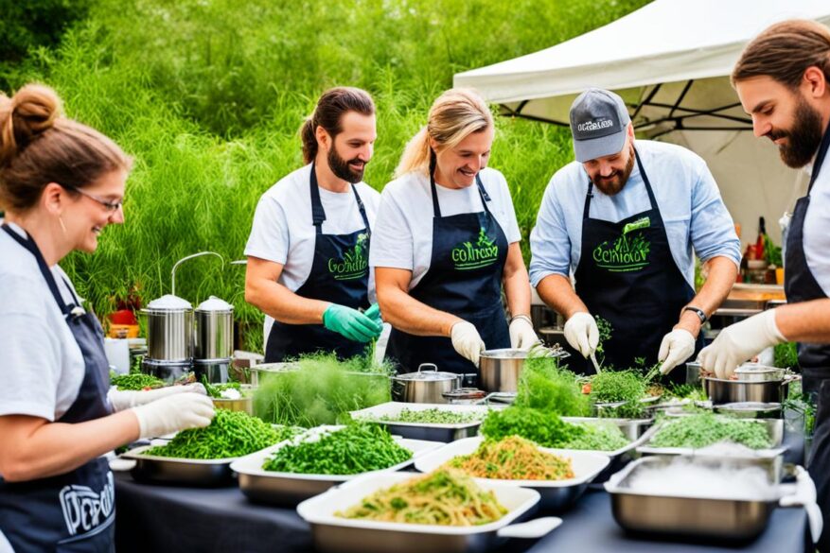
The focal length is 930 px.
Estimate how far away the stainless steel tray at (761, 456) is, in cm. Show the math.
Edges: (641, 444), (786, 472)
Real size ~ 33.1 cm
Size in pixels = sqrt((786 - 641)**2 + (472 - 444)**2) = 148 px
Distance = focal length * real size / size in pixels = 930 * 33.1 / 148 = 208.0 cm
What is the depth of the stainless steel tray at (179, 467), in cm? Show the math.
Edges: (120, 456), (231, 463)
Real size ~ 26.2 cm
Size in pixels = sqrt((231 - 120)**2 + (463 - 456)**2) = 111 px
Distance = focal length * real size / size in pixels = 930 * 26.2 / 111 = 219.5 cm
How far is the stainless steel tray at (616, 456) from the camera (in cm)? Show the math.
Edges: (566, 420), (653, 421)
Real size ~ 21.9 cm
Size in pixels = sqrt((653 - 566)**2 + (421 - 420)**2) = 87 px
Distance = focal length * real size / size in pixels = 930 * 21.9 / 87 = 234.1 cm
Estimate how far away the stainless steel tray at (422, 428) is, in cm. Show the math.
Edges: (350, 414), (483, 419)
Real size ~ 36.1 cm
Size in pixels = sqrt((483 - 350)**2 + (419 - 414)**2) = 133 px
Distance = focal length * real size / size in pixels = 930 * 36.1 / 133 = 252.4 cm
